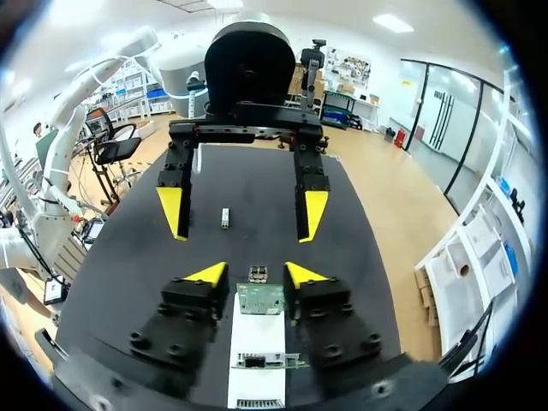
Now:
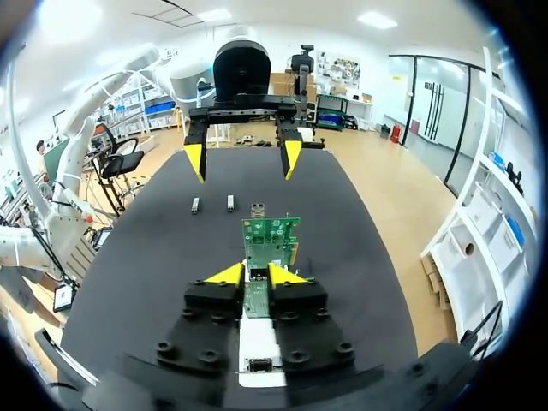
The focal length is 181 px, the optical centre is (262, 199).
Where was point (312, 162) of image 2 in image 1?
hidden
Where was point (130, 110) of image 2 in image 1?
[132, 94]
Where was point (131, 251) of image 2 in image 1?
[117, 266]
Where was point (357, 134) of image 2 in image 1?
[361, 135]
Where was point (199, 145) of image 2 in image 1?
[181, 190]
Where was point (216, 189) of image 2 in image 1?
[211, 198]
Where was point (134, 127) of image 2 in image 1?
[134, 110]
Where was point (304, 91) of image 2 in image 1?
[312, 86]
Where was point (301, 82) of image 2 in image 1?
[310, 77]
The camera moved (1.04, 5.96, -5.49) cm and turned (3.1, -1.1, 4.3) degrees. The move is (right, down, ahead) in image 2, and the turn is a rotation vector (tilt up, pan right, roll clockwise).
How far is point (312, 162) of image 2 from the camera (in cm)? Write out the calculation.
In image 1: hidden, so can't triangulate
Depth by eye ≈ 62.1 cm
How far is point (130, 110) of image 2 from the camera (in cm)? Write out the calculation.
In image 1: (132, 94)
Lens distortion: too large to triangulate
Depth by eye ≈ 350.8 cm
